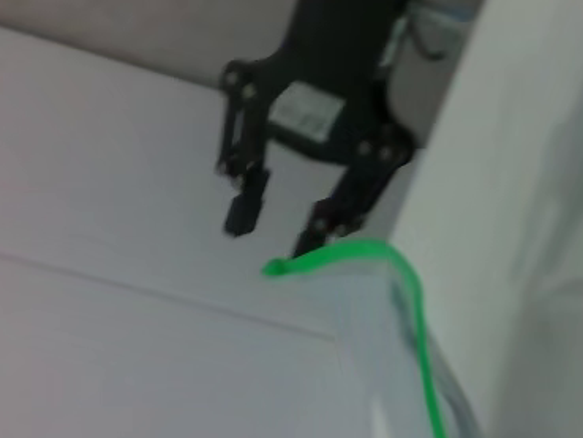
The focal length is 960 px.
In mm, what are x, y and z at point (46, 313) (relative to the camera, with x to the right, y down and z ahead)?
(-219, 85, 871)

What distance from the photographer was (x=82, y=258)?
0.942 m

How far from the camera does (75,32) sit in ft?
3.955

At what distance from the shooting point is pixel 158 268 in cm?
96.4

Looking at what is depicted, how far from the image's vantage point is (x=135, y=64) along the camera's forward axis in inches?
48.19

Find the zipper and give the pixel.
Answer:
[438,377]

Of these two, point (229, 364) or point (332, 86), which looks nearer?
point (332, 86)

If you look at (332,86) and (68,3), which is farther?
(68,3)

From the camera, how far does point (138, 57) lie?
4.007ft

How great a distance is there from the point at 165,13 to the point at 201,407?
21.13 inches

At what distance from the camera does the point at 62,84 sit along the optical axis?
1.148 m

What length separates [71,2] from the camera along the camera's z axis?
3.868 ft

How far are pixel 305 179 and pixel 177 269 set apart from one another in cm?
25.0

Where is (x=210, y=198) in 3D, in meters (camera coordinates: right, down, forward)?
(-0.089, -0.023, 1.073)

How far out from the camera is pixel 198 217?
1.043m

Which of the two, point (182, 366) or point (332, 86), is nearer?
point (332, 86)

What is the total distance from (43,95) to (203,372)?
1.393 ft

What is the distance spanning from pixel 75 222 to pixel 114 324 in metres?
0.144
